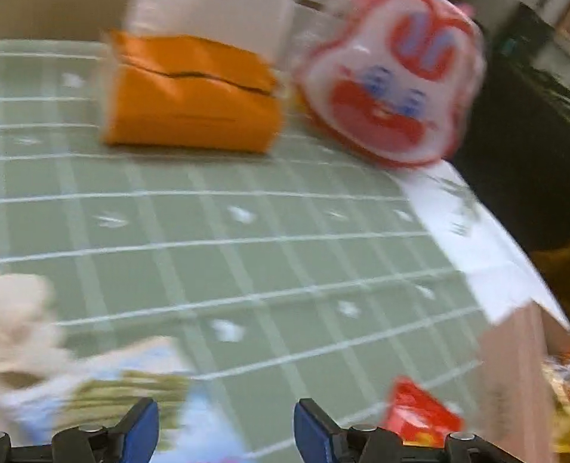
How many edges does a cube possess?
Twelve edges

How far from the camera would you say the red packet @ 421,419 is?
26.5 cm.

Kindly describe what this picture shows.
The picture shows a slightly blurred view from above a gripper of a green checked surface on which several colourful packages and a box are placed around the edges.

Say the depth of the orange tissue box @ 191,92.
32.8 cm.

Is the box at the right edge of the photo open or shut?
Open

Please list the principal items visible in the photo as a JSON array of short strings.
["green checked cloth", "orange package", "red-and-white bunny-face bag", "small red packet", "brown box", "blue-and-green packet", "pale object at the left edge", "two gripper fingers"]

